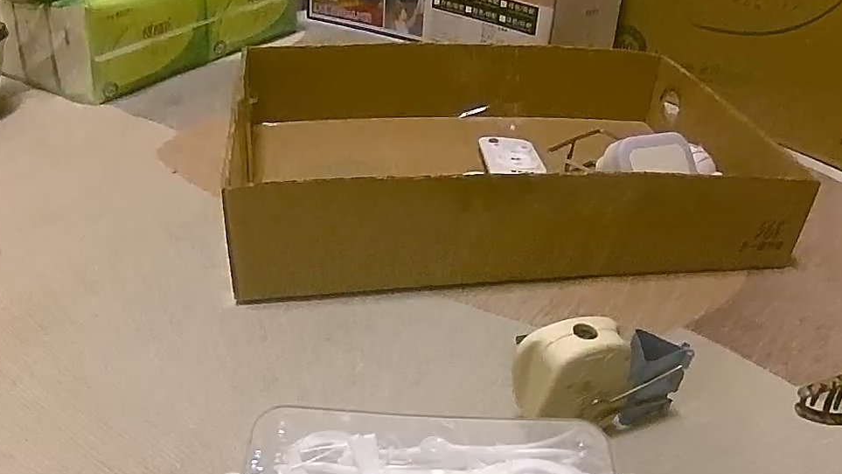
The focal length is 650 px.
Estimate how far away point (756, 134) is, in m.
0.387
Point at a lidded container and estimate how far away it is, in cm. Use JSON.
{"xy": [650, 155], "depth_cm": 35.1}
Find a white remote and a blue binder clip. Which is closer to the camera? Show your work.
White remote: pixel (511, 156), depth: about 41.8 cm
Blue binder clip: pixel (655, 378), depth: about 25.5 cm
Compare the depths: 25.5 < 41.8
Answer: blue binder clip
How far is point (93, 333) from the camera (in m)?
0.288
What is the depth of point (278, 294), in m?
0.312
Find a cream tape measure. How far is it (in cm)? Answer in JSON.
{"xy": [572, 369], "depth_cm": 23.5}
